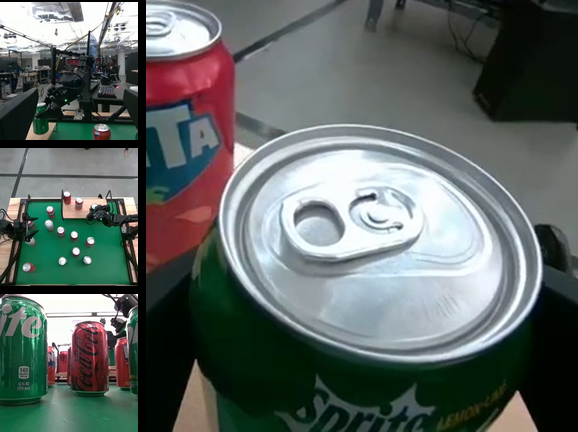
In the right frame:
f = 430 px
(1) Quick one: fingertip distance to the Fanta can at pixel (x=153, y=127)? A rough figure will do.
Solution: 98 mm
(2) Tell the distance of the fingers tips to the Sprite can at pixel (x=369, y=287). A rough figure will do.
Solution: 42 mm
